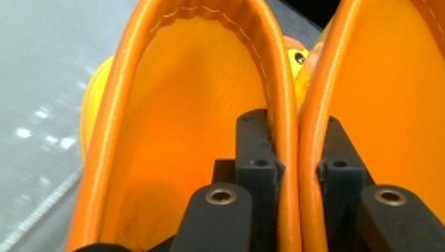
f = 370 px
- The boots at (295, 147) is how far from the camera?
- Close to 9.2 cm.
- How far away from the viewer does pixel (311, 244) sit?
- Around 7.9 cm.
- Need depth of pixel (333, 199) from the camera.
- It's about 8.2 cm away.
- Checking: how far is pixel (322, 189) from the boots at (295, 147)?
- They're about 1.4 cm apart.
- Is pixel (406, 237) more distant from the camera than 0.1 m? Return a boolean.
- false
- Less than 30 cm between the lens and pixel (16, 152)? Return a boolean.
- false
